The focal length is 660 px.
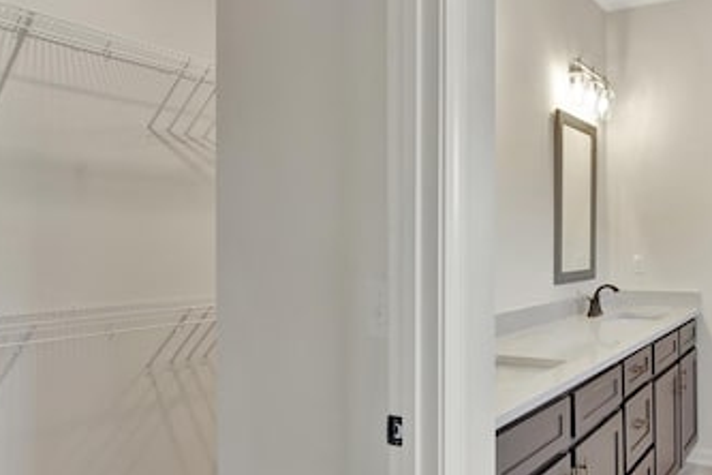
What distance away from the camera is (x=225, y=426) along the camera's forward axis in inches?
65.4

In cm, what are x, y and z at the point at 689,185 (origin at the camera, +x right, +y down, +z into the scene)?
(195, -31, 358)

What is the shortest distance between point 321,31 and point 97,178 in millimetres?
1745

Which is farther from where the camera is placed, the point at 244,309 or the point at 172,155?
the point at 172,155

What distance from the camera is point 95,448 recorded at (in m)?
2.90

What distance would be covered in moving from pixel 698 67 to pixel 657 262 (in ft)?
3.83

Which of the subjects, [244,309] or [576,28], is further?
[576,28]

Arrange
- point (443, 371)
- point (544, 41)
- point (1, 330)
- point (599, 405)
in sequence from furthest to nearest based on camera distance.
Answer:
point (544, 41), point (1, 330), point (599, 405), point (443, 371)

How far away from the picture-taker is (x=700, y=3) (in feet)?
11.7

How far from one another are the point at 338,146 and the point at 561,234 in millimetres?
2082

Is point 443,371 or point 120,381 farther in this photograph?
point 120,381

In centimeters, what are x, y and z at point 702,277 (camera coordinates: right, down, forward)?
(202, 23, 354)

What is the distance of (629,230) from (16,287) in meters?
3.12

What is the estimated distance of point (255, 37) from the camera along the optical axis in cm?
163

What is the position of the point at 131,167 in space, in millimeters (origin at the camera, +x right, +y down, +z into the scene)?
(-926, -296, 3057)

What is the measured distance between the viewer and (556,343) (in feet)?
8.37

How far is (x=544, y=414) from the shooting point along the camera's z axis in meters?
1.68

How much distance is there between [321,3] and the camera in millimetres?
1492

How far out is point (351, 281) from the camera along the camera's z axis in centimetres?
140

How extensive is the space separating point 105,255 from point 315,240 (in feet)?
5.71

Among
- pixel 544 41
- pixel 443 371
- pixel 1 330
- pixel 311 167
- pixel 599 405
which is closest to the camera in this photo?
pixel 443 371

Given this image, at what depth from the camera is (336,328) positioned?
1428 millimetres

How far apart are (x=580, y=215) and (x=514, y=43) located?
3.61 ft
